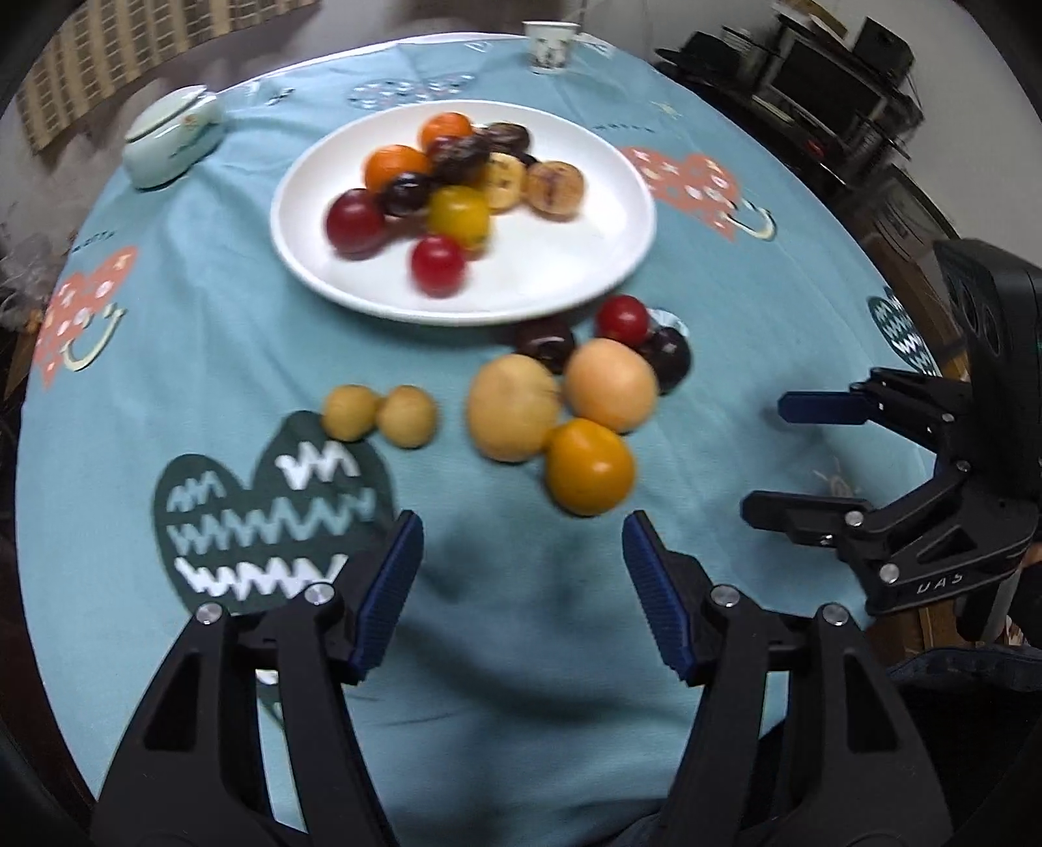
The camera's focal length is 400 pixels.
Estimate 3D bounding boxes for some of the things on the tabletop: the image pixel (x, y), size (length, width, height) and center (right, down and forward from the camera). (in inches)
beige round fruit: [514, 404]; [1.6, 1.4, 1.4]; [-0.2, -0.1, 6.7] in
beige round fruit: [350, 412]; [1.0, 0.8, 0.6]; [-3.0, -0.1, 6.7] in
beige round fruit: [408, 417]; [1.0, 0.9, 0.7]; [-1.9, 0.0, 6.8] in
beige round fruit: [607, 384]; [1.7, 1.3, 1.4]; [1.5, -0.5, 7.2] in

